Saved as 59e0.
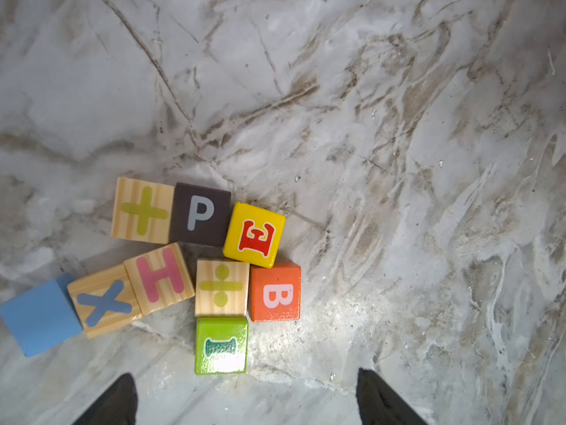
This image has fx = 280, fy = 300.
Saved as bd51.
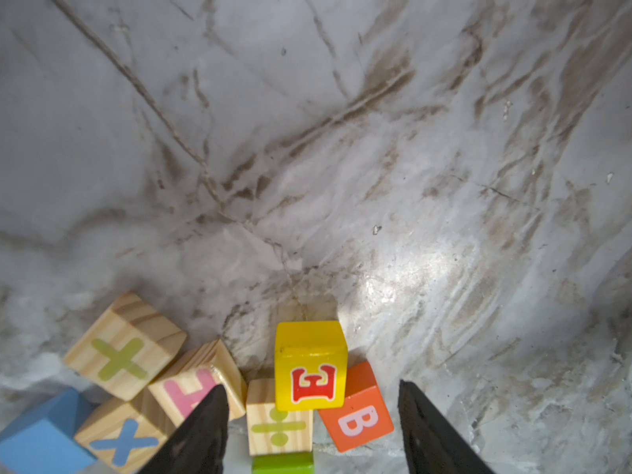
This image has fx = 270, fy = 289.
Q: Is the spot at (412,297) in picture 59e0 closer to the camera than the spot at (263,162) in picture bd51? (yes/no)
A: no
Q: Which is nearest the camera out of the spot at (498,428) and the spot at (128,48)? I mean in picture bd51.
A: the spot at (128,48)
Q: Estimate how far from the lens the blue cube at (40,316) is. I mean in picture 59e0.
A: roughly 4.8 inches
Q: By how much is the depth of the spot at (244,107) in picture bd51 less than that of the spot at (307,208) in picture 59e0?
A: 3.3 inches
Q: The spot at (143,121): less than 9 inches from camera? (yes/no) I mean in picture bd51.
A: yes
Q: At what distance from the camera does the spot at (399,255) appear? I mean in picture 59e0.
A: roughly 7.9 inches
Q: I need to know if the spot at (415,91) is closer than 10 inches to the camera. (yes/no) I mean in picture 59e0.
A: yes
